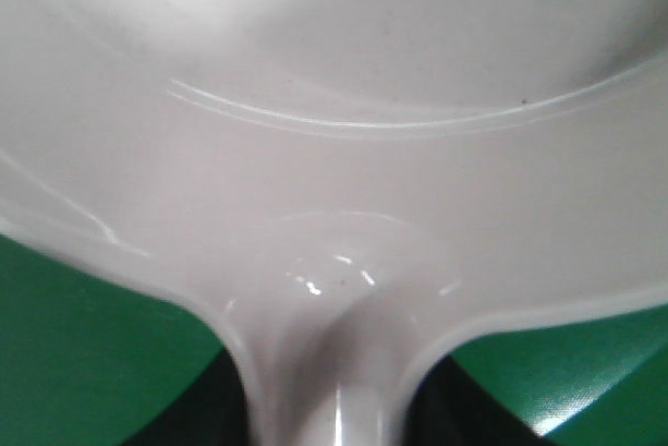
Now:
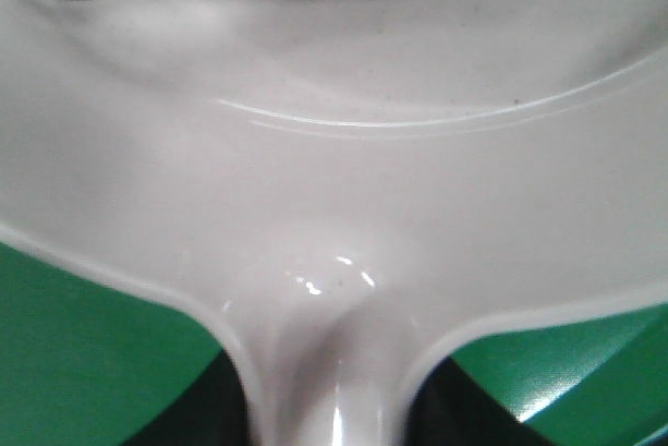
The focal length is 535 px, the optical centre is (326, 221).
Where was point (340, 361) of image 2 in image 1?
[343, 360]
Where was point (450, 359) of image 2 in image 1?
on the gripper
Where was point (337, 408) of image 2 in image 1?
[338, 407]
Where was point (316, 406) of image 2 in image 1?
[317, 404]
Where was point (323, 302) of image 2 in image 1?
[323, 301]
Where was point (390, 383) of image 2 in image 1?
[393, 382]
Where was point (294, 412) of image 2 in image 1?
[295, 411]
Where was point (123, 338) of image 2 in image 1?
[129, 337]
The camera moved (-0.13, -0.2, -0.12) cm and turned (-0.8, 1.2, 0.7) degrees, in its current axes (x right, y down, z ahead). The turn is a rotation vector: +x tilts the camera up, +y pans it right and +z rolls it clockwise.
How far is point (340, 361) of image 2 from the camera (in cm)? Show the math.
Match in image 1: (343, 360)
Lens distortion: small
With the camera's turn undone = (343, 360) rotated by (0.8, -1.2, -0.7) degrees = (333, 352)
Parallax in y = 352 − 361 = -9 px, too small to triangulate
Depth ≈ 10.1 cm
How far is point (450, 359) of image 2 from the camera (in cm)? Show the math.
Match in image 1: it moves with the camera, so can't triangulate
Depth ≈ 9.8 cm
